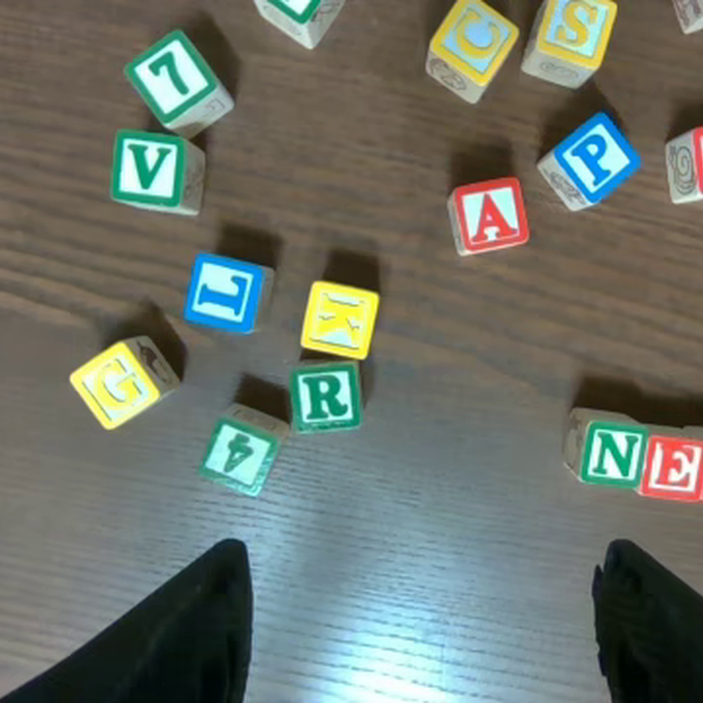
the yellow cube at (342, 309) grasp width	30 mm
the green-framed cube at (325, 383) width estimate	31 mm
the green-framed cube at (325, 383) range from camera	285 mm
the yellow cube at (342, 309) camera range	282 mm
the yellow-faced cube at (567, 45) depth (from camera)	274 mm
